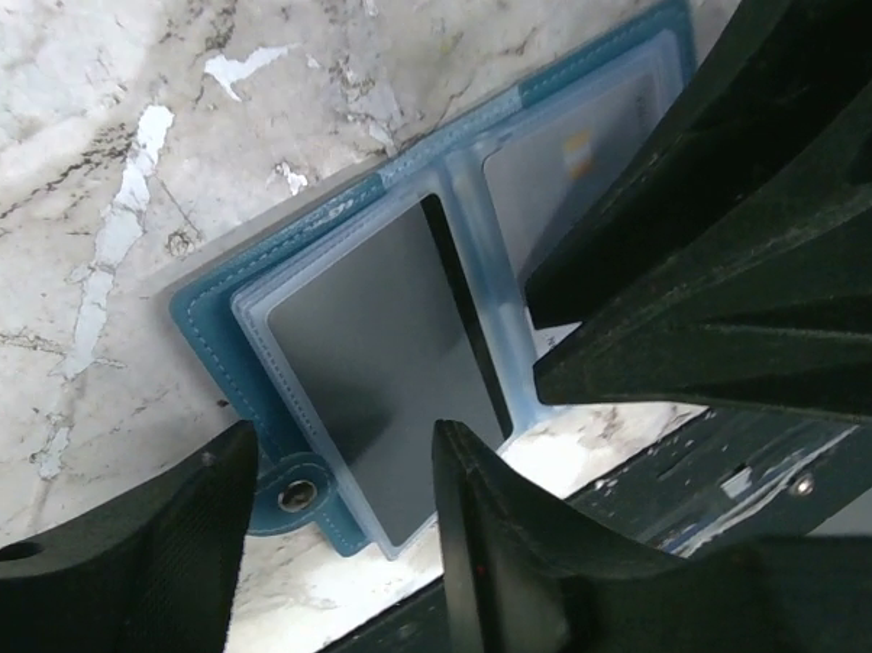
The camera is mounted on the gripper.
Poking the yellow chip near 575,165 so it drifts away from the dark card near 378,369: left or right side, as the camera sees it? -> Left.
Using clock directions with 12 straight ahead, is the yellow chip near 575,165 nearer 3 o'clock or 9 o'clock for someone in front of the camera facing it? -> 9 o'clock.
